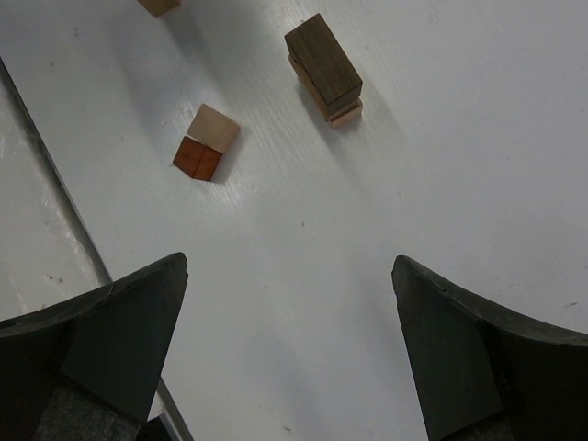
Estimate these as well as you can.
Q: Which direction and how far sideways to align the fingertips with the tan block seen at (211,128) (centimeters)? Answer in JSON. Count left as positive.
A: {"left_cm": 7.3}
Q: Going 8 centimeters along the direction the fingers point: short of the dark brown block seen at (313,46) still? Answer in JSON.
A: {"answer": true}
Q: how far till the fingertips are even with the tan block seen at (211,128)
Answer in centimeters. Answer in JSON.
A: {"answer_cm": 17.5}
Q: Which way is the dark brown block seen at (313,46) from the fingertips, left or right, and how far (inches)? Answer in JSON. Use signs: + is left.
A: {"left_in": -0.5}
